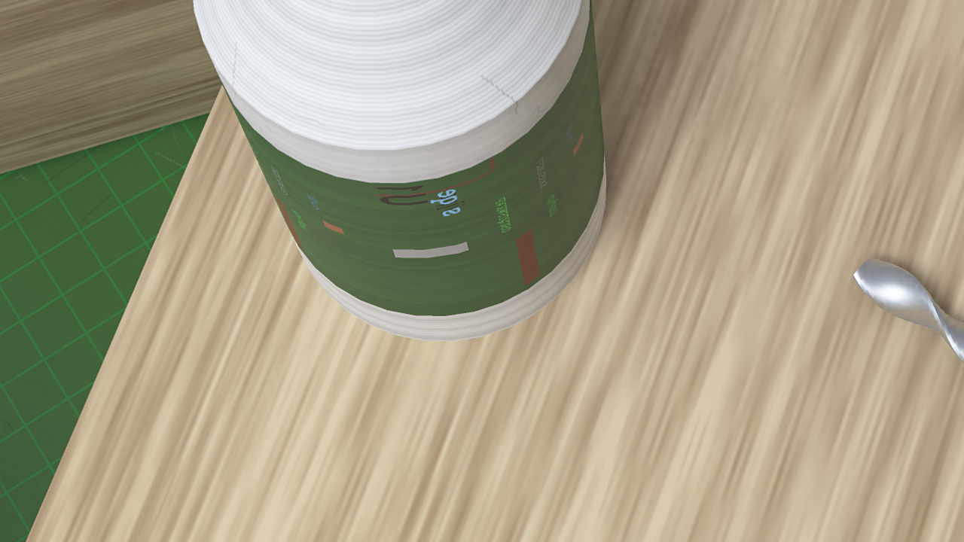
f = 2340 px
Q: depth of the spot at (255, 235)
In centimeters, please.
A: 43.7 cm
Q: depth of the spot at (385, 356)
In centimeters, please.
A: 42.7 cm
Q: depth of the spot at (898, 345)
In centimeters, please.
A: 42.0 cm
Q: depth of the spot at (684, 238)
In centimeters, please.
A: 43.0 cm
